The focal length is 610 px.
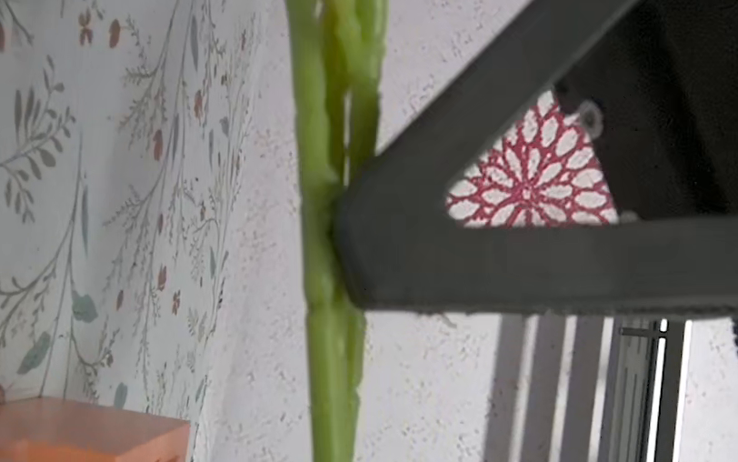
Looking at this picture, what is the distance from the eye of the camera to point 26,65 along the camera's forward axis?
0.20m

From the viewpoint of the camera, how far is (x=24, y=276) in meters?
0.20

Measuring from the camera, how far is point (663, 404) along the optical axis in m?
0.48

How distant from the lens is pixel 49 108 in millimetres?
212

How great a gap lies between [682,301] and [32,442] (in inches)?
5.91

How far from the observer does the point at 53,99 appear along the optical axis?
0.21 meters

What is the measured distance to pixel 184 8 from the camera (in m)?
0.35

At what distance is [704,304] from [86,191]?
0.744ft

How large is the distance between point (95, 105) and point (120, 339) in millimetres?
109

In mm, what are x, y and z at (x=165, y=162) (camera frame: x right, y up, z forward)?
(-113, 33, 344)

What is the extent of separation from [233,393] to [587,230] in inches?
20.24

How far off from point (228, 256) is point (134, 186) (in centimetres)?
25.4

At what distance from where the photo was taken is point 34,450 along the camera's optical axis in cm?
14.7

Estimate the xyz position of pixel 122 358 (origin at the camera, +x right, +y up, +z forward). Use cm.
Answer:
(-12.8, -6.2, 30.3)

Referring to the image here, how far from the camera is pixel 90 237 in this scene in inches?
9.99

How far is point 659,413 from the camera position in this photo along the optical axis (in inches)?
18.91

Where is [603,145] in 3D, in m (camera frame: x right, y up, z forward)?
(0.042, 0.013, 0.116)
